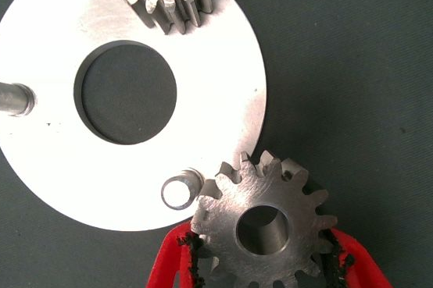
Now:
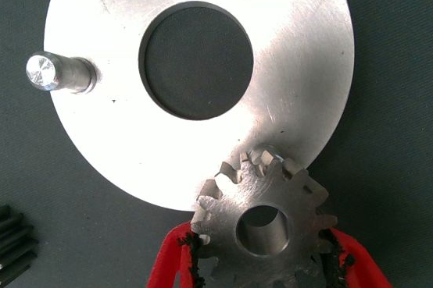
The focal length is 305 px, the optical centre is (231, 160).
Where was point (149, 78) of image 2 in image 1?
[85, 105]
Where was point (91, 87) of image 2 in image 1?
[27, 110]
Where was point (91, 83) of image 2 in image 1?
[27, 107]
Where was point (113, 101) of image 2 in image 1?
[48, 124]
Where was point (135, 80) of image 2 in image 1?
[69, 106]
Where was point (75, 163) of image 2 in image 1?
[10, 181]
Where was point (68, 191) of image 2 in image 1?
[1, 208]
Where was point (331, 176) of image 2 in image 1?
hidden
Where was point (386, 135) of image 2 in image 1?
[300, 164]
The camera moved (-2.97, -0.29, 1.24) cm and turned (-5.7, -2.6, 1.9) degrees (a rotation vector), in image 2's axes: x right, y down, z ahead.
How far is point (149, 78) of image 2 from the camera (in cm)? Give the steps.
In image 1: (85, 105)
Lens distortion: small
With the camera's turn undone = (85, 105) rotated by (5.7, 2.6, -1.9) degrees = (96, 79)
Parallax in x = 96 - 149 = -53 px
Pixels from centre = 96 - 231 = -135 px
Depth = (focal length · move right - pixels from centre · move ahead) / parallax = (305 · (-2.97) - (-135) · 1.24) / (-53) = (-905.85 - (-167.4)) / (-53) = -738.45 / (-53) = 13.9 cm
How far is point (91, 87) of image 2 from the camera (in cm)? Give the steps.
In image 1: (27, 110)
Lens distortion: small
With the camera's turn undone = (27, 110) rotated by (5.7, 2.6, -1.9) degrees = (41, 87)
Parallax in x = 41 - 91 = -50 px
Pixels from centre = 41 - 231 = -190 px
Depth = (focal length · move right - pixels from centre · move ahead) / parallax = (305 · (-2.97) - (-190) · 1.24) / (-50) = (-905.85 - (-235.6)) / (-50) = -670.25 / (-50) = 13.4 cm
